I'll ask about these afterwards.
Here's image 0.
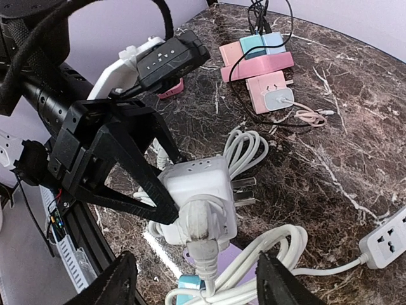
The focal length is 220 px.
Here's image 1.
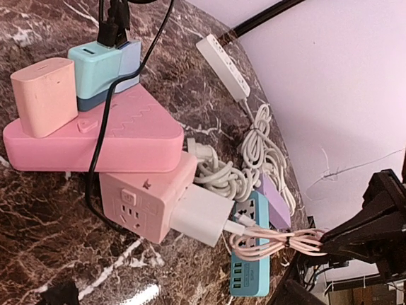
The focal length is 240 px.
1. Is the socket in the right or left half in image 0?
right
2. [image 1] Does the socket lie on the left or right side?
left
